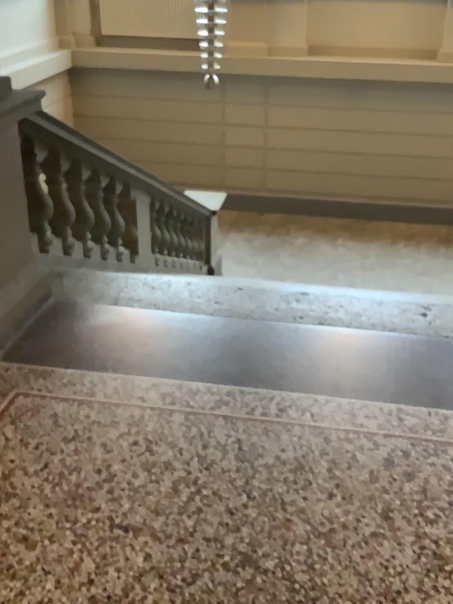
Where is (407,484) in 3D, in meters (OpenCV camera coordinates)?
(0.54, 0.54, 2.19)

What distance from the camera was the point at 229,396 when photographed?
8.58 feet

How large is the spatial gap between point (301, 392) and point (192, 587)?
95 centimetres

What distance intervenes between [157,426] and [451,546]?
3.25ft

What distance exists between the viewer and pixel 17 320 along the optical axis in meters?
2.99

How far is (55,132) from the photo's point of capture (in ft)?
12.1

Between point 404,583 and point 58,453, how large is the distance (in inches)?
43.2

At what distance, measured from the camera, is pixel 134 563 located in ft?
6.27

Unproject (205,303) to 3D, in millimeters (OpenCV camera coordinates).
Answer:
(-91, 7, 3241)

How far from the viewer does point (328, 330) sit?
301cm

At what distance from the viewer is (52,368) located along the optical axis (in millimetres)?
2765

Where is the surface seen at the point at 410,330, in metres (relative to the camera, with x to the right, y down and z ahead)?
(0.76, 0.12, 3.01)

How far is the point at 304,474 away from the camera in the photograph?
2228 millimetres

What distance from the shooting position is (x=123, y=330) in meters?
3.01

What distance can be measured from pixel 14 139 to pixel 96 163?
1225mm

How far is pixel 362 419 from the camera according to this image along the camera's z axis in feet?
8.15
